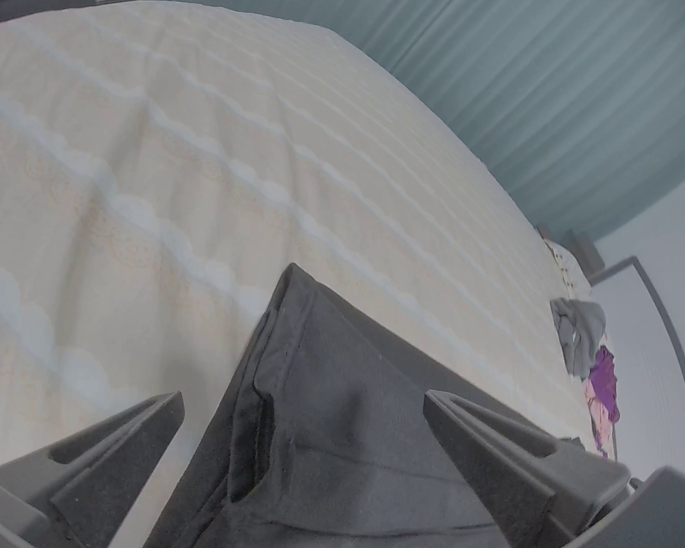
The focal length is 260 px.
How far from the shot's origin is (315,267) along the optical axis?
170mm

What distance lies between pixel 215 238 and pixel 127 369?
0.264 feet

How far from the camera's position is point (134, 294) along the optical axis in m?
0.094

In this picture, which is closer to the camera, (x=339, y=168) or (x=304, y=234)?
(x=304, y=234)

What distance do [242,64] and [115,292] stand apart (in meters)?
0.312

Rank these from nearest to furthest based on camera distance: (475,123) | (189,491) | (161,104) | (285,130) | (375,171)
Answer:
(189,491) → (161,104) → (285,130) → (375,171) → (475,123)

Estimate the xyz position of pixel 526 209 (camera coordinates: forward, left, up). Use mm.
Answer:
(1472, -1164, 398)

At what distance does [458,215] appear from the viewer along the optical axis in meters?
0.413

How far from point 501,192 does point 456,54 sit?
0.738 m

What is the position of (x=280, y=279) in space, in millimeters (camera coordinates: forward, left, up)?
(147, 35, -3)

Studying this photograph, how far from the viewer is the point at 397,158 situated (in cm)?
36.4

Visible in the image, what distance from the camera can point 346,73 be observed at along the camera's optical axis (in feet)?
1.641

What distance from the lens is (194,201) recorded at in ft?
0.438

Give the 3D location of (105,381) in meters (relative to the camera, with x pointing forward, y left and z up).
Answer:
(0.071, 0.089, -0.043)

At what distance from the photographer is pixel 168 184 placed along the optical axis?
0.127 metres

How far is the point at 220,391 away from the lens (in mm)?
100

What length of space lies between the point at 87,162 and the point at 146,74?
12.7cm

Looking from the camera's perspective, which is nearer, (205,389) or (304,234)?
(205,389)

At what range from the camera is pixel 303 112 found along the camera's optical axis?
0.874 feet

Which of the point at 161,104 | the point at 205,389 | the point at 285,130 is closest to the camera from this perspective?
the point at 205,389

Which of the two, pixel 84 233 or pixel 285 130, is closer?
pixel 84 233

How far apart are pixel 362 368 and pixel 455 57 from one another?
5.015 ft

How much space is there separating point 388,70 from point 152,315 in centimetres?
153.6
